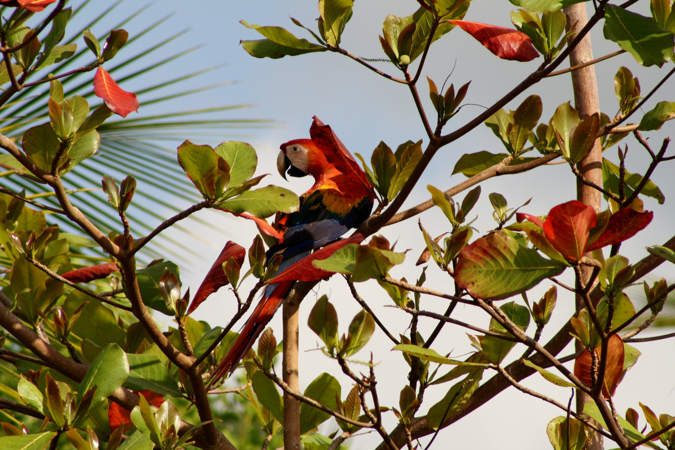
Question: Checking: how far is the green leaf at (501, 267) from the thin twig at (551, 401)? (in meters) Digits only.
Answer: 0.35

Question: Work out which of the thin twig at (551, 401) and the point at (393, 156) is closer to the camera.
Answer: thin twig at (551, 401)

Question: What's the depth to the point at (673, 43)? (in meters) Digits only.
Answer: 1.36

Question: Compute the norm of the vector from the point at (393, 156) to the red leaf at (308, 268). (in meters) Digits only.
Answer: 0.41

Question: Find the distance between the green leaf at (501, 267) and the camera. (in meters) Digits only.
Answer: 1.19

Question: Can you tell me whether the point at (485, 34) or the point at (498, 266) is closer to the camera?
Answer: point at (498, 266)

